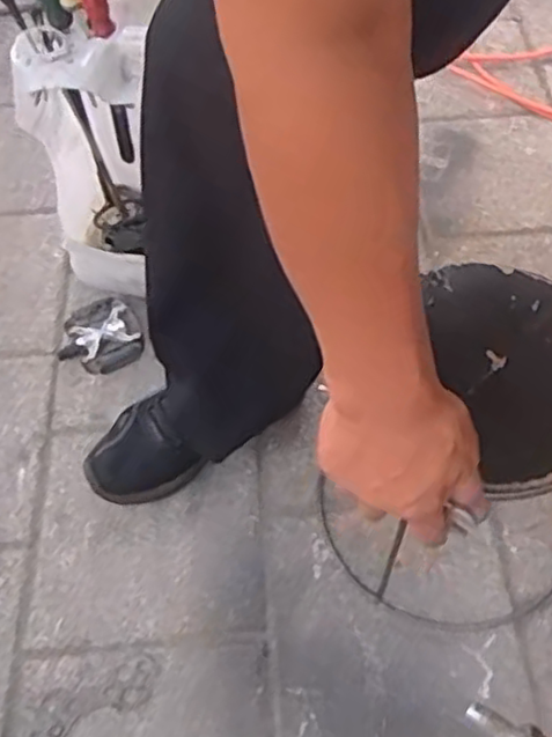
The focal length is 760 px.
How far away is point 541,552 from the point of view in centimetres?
80.5

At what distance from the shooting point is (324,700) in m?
0.75

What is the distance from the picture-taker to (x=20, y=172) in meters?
1.16

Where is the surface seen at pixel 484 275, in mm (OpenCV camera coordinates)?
(187, -83, 675)

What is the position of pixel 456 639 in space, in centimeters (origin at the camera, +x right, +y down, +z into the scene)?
(18.0, 26.9, 76.9)

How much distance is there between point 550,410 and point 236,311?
295 millimetres

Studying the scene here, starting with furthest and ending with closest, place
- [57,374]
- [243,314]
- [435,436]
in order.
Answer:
[57,374] → [243,314] → [435,436]

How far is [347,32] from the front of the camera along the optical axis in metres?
0.30

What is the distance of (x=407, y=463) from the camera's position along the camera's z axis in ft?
1.59

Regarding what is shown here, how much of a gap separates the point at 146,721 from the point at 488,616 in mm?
349

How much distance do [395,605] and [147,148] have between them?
510 millimetres

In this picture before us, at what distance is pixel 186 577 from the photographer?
82.6 cm

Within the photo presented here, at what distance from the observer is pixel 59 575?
32.72 inches

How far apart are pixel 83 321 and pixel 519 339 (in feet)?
1.90

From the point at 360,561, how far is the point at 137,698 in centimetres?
25.6

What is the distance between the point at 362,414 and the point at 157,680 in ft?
1.49

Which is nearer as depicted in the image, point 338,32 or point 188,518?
point 338,32

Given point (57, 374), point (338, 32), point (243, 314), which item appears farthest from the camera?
point (57, 374)

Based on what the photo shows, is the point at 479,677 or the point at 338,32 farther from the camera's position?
the point at 479,677

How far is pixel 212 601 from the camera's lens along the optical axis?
2.662ft

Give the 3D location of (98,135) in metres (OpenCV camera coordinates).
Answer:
(-0.224, -0.295, 0.965)

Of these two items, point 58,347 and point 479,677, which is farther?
point 58,347

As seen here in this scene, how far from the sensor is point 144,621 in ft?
2.63
